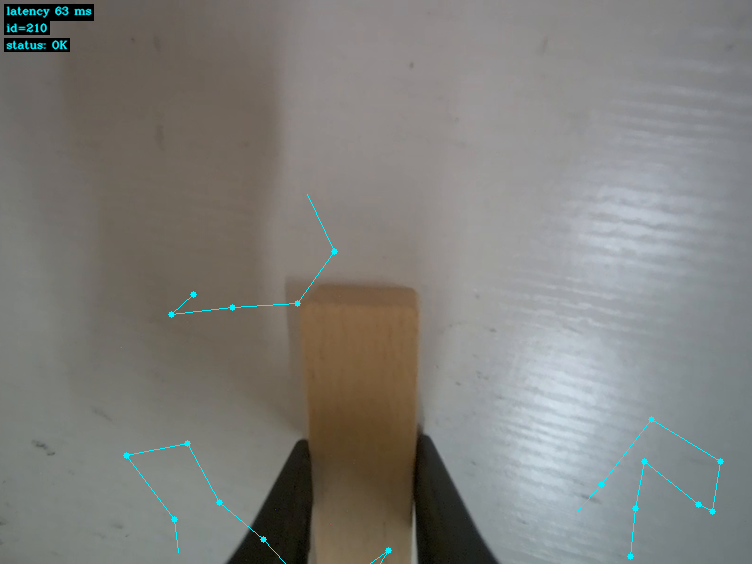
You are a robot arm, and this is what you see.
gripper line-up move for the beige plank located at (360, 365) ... right by 0.001 m / up by 0.037 m
